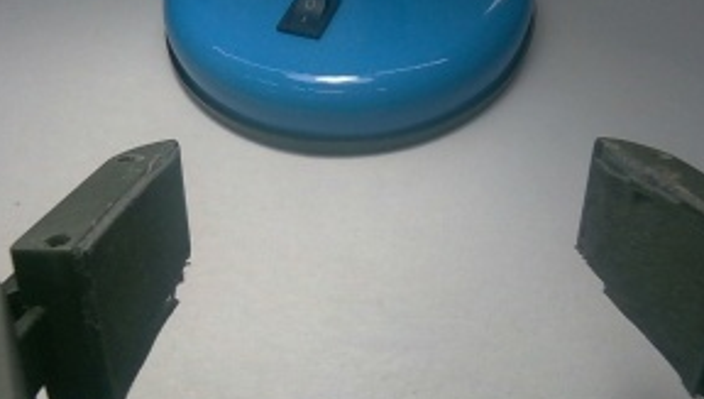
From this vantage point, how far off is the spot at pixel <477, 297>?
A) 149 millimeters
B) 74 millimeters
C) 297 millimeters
A) 149 millimeters
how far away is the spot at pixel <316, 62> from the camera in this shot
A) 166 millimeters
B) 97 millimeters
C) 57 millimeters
A) 166 millimeters
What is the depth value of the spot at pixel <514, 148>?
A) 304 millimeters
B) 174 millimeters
B) 174 millimeters
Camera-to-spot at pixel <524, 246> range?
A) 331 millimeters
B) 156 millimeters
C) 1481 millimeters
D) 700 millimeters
B) 156 millimeters
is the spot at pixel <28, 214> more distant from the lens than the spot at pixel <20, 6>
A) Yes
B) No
B) No
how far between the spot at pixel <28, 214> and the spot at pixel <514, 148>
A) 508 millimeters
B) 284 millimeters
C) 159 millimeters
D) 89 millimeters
C) 159 millimeters
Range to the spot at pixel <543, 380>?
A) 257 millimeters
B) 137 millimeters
B) 137 millimeters
